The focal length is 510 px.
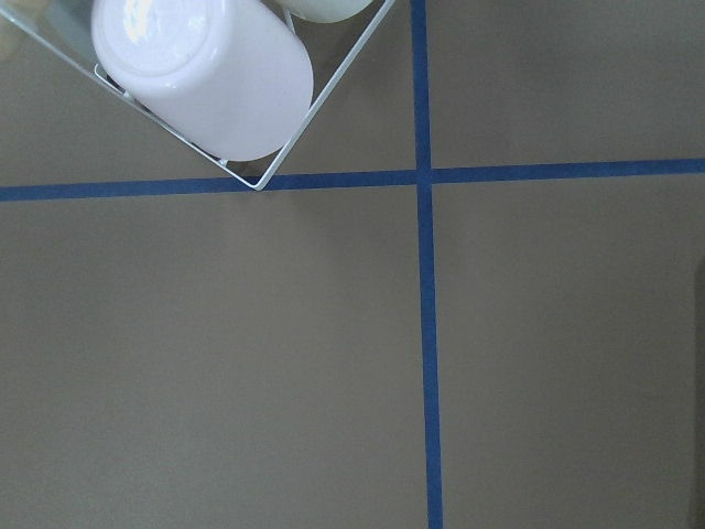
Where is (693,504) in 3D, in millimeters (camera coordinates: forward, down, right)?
(339, 158, 227)

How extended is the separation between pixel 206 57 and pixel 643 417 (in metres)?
0.338

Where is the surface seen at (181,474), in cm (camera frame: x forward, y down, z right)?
(35.0, 14.1, -11.7)

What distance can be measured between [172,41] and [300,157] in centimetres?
16.2

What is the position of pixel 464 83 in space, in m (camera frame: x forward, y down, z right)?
(0.338, -0.122, 0.073)

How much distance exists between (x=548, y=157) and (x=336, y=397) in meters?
0.213

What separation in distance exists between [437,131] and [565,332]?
157 mm

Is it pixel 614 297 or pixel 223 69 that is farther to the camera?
pixel 614 297

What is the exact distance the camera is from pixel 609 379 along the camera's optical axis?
0.339 m

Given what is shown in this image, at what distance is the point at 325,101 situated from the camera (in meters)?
0.342

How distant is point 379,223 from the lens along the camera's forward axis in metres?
0.342

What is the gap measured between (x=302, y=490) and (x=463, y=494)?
108mm

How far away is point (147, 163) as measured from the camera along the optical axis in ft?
1.136

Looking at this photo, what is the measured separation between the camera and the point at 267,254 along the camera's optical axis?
34.5cm

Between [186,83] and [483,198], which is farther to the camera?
[483,198]

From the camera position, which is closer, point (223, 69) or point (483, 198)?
point (223, 69)

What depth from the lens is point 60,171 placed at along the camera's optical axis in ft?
1.142

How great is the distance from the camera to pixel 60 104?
0.347 m

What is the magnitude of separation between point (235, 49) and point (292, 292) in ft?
0.601

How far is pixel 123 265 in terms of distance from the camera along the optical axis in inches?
13.70

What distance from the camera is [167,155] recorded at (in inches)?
13.61
